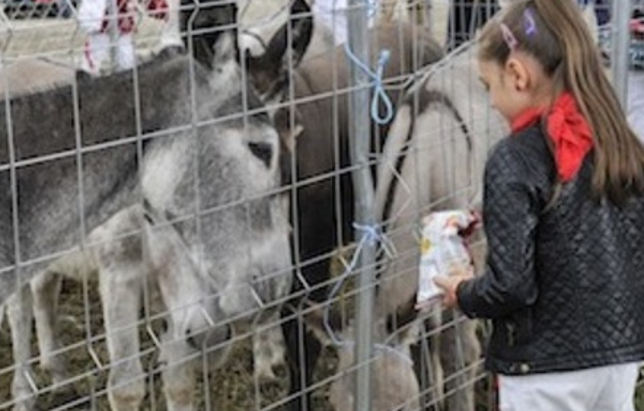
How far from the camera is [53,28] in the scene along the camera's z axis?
3513 mm

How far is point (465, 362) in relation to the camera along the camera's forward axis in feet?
16.2

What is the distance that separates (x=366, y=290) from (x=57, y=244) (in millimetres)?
929

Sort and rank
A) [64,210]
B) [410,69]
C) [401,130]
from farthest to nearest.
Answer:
1. [410,69]
2. [401,130]
3. [64,210]

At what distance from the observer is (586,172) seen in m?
2.98

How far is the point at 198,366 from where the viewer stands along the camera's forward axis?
491 cm

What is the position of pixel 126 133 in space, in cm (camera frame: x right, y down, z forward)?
(-60, -22, 378)

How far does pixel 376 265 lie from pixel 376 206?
29 cm

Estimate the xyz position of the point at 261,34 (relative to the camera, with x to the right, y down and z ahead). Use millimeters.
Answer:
(-235, -667, 4801)

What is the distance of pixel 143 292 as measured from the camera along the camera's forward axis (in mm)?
4531

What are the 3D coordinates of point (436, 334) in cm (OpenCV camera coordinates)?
(43, 48, 462)

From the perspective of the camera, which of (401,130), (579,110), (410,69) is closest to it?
(579,110)

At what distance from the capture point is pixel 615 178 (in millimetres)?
2964

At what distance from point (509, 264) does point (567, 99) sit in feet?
1.40

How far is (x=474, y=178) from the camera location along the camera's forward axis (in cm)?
444

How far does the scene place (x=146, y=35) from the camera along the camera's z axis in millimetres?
4471

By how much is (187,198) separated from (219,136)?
0.79 ft

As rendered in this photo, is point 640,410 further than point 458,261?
Yes

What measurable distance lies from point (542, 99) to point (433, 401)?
1.62 metres

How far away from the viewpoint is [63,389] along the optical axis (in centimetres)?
550

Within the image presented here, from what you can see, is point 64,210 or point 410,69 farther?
point 410,69

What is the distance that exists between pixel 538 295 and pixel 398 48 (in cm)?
198
